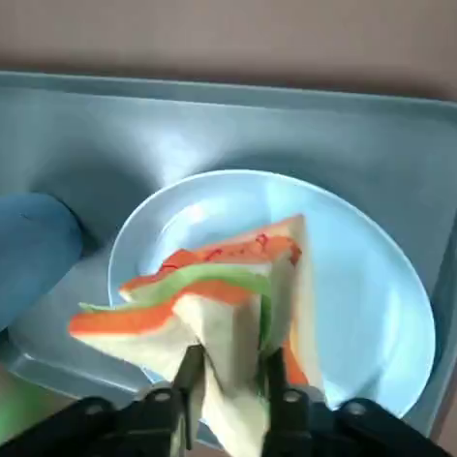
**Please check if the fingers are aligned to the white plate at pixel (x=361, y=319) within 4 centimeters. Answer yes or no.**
No

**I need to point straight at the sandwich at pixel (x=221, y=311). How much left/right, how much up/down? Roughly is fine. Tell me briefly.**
That's 0 centimeters to the left and 3 centimeters up.

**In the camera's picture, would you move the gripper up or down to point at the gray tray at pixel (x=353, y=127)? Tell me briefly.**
Up, in the image.

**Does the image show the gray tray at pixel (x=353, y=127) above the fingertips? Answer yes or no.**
Yes.

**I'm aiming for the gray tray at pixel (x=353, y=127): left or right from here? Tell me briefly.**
I'm going with right.

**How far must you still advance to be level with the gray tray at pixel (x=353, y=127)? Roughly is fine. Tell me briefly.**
2 centimeters from the fingertips.

